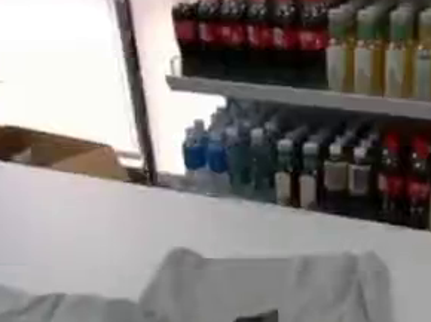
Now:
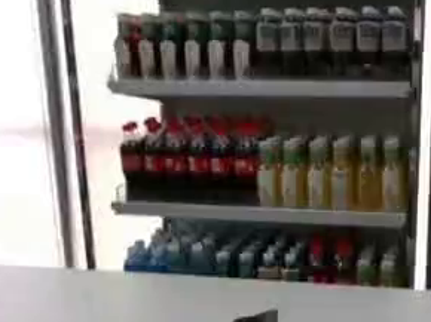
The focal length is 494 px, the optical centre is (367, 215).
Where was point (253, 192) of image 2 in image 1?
[321, 72]
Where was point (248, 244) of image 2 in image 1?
[314, 132]
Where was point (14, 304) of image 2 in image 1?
out of view
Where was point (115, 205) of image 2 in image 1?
[170, 80]
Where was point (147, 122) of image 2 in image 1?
out of view
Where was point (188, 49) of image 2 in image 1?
out of view
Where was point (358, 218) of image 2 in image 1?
out of view
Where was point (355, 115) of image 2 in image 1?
out of view
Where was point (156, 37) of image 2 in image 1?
out of view
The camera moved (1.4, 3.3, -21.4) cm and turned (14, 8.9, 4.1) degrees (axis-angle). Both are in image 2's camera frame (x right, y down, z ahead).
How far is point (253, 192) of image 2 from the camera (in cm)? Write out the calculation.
Same point in image 1: (321, 72)
Lens distortion: small
Without the rotation = (321, 72) rotated by (-14, -8.9, -4.1) degrees = (239, 201)
Disparity in x = 239 - 253 = -14 px
Pixels from centre = 239 - 367 = -128 px
Depth = (focal length × move right - pixels from centre × move ahead) / disparity = (494 × 1.4 - (-128) × (-21.4)) / (-14) = (691.6 - 2739.2) / (-14) = -2047.6 / (-14) = 146.3 cm
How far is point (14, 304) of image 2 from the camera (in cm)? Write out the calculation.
Same point in image 1: out of view, so can't triangulate
Depth by eye ≈ 58.0 cm
